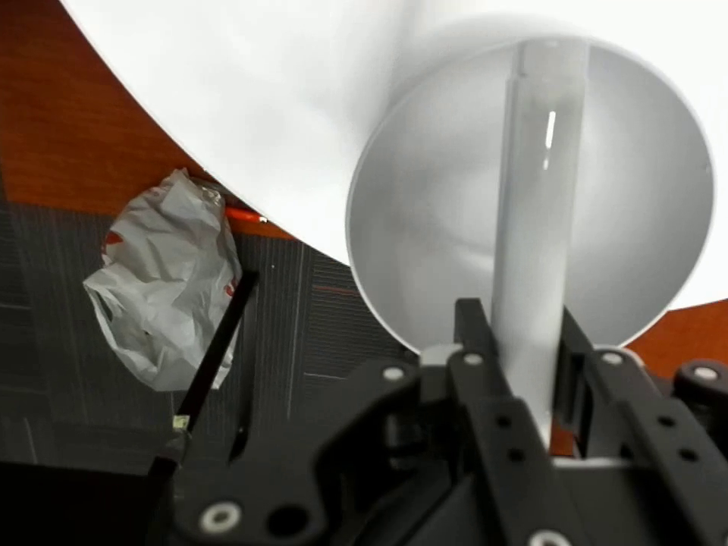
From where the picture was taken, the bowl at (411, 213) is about 29.9 centimeters away.
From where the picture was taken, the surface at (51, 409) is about 147.1 centimeters away.
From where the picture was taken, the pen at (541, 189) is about 12.8 centimeters away.
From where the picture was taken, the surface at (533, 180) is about 12.8 centimeters away.
